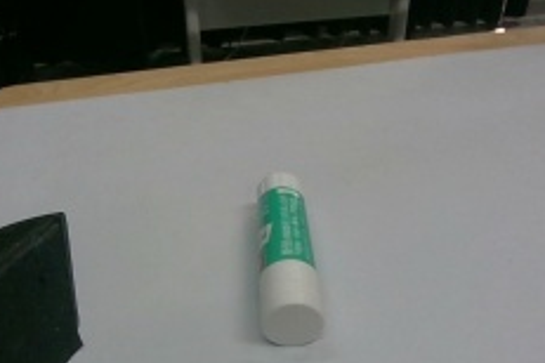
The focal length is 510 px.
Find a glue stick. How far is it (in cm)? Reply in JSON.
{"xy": [291, 319], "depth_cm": 20.5}
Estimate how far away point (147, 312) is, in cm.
22.9
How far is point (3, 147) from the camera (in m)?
0.345
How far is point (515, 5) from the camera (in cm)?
247.9
